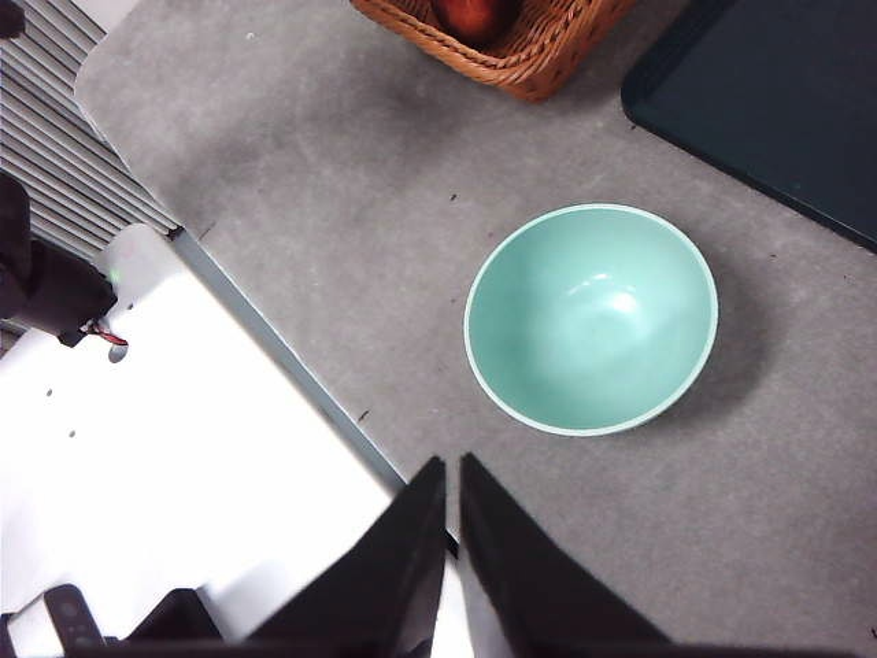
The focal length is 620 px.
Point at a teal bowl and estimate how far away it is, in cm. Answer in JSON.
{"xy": [592, 321], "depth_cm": 34.7}
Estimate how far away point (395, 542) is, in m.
0.087
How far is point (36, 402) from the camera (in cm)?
49.1
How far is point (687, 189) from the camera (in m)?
0.358
